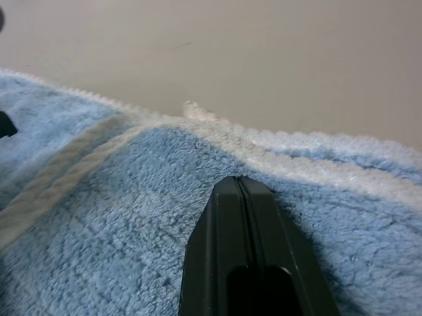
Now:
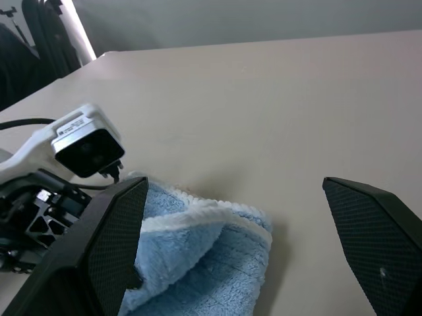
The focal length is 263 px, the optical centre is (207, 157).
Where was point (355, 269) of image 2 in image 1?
on the gripper
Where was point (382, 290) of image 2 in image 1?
on the gripper
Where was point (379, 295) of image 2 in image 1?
on the gripper
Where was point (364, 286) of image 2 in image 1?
on the gripper
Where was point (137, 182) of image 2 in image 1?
on the gripper
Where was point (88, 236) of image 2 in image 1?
on the gripper
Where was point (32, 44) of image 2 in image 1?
out of view
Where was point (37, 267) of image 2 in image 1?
on the gripper
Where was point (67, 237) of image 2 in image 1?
on the gripper
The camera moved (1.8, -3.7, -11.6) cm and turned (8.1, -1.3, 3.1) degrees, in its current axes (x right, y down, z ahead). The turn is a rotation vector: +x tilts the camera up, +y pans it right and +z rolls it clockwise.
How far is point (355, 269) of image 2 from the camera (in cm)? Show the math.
Match in image 1: it moves with the camera, so can't triangulate
Depth ≈ 8.2 cm
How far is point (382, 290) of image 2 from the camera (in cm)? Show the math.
Match in image 1: it moves with the camera, so can't triangulate
Depth ≈ 6.9 cm
